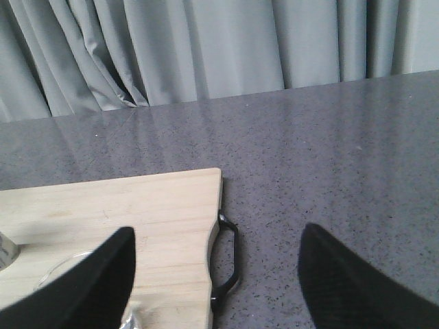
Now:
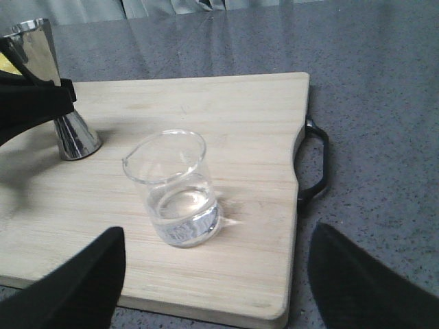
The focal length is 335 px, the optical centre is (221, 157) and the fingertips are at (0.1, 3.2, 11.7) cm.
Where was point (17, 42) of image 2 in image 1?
out of view
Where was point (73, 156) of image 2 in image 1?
out of view
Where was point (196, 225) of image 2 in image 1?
out of view
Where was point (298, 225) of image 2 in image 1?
[213, 324]
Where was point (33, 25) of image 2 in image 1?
out of view
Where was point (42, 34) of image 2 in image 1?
out of view
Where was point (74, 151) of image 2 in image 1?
out of view
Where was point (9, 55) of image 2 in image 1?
out of view
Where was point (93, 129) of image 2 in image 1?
[10, 244]
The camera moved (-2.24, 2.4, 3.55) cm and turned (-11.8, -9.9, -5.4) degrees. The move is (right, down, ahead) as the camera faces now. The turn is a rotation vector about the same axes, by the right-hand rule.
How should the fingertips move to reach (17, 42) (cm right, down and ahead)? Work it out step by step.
Same point in image 1: out of view, so can't triangulate
Depth ≈ 25.2 cm
Right of the camera ≈ -15.2 cm
Down from the camera ≈ -8.6 cm
From the fingertips = (right, down, depth) - fingertips = (-15.2, -8.6, 25.2) - (0.1, 3.2, 11.7) = (-15.3, -11.8, 13.5) cm
Would closing now pinch that exact spot? no
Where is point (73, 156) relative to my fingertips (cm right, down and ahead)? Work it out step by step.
Same point in image 1: out of view, so can't triangulate
Depth ≈ 31.1 cm
Right of the camera = (x - centre x) * depth / focal length = (73 - 221) * 31.1 / 335 = -13.7 cm
Down from the camera = (y - centre y) * depth / focal length = (156 - 157) * 31.1 / 335 = -0.1 cm
From the fingertips = (right, down, depth) - fingertips = (-13.7, -0.1, 31.1) - (0.1, 3.2, 11.7) = (-13.8, -3.3, 19.4) cm
Would closing now pinch that exact spot? no
